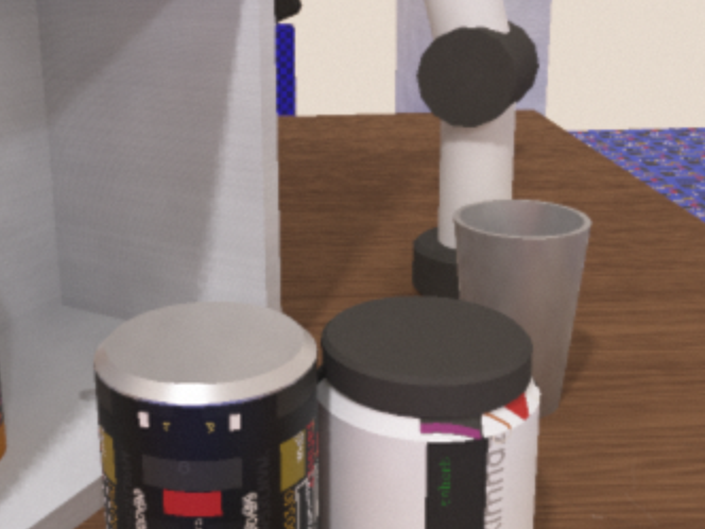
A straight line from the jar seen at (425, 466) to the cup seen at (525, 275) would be 16.6 cm long.
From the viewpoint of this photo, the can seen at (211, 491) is 29.5 cm away.
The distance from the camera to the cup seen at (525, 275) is 46.4 cm.
